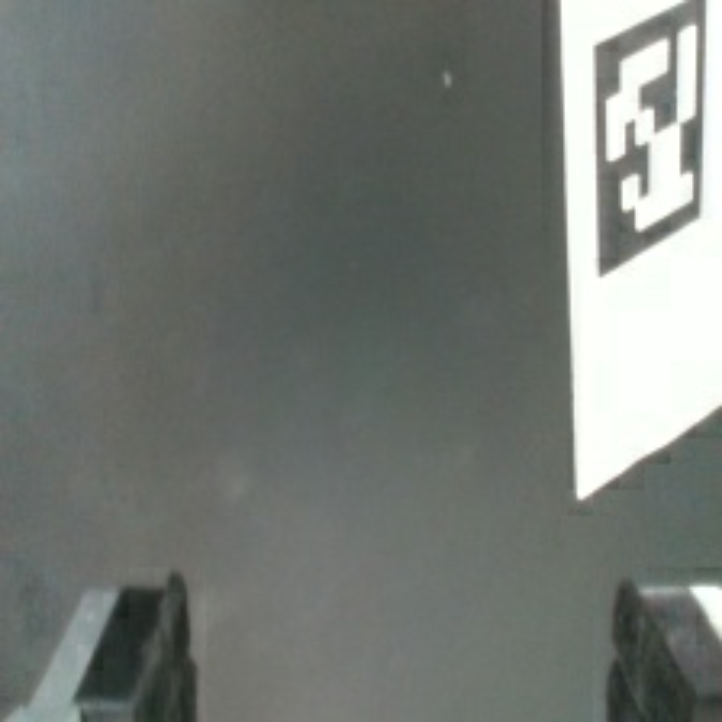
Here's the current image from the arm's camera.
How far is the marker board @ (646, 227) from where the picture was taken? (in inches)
~7.6 inches
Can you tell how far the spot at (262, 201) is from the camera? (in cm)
~15.0 centimetres
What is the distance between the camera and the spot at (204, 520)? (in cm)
~16.3 centimetres
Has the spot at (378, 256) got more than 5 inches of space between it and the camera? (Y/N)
Y
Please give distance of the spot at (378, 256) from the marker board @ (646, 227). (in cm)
~10.6 centimetres
